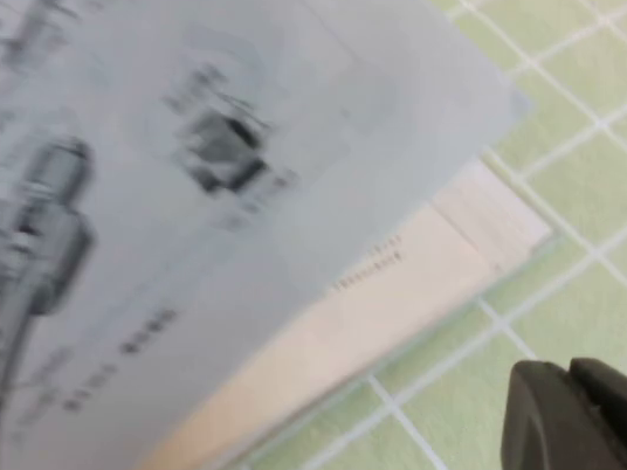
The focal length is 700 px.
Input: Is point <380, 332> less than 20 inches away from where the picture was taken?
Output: Yes
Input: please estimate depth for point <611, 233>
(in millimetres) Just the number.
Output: 304
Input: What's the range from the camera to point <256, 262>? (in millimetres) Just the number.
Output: 239
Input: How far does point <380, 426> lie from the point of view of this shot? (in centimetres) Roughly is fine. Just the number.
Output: 24
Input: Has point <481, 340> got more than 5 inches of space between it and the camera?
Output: Yes
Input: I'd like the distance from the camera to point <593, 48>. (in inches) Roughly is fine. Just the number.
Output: 14
